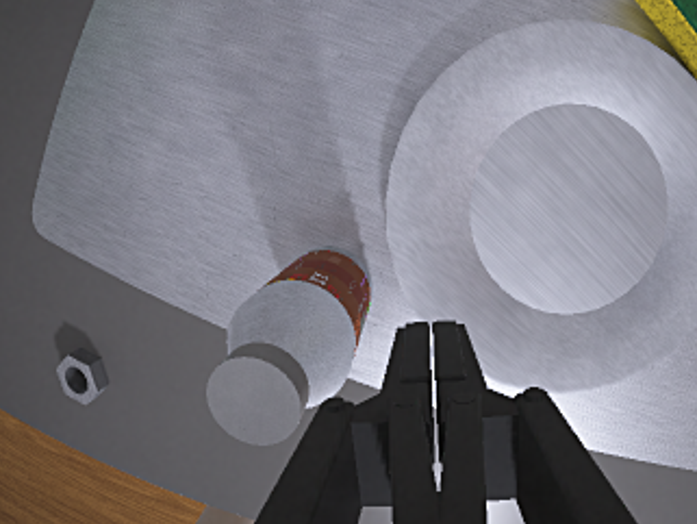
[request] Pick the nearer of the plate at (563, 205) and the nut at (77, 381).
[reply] the plate
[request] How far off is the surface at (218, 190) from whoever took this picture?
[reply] approx. 0.291 metres
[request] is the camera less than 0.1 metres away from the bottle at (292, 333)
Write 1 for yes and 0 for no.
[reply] 0
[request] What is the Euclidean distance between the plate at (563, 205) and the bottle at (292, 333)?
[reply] approx. 0.176 metres
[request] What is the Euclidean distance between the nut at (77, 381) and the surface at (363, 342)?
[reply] approx. 0.210 metres
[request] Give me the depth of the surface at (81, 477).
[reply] approx. 1.148 metres
